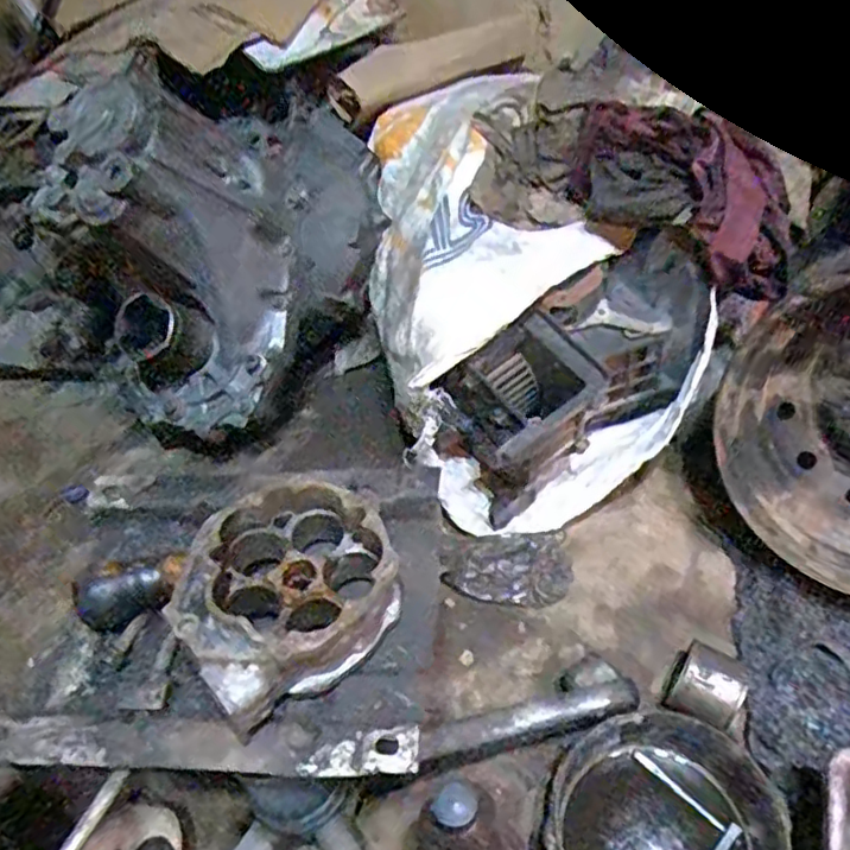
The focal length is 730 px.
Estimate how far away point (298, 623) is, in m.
0.36
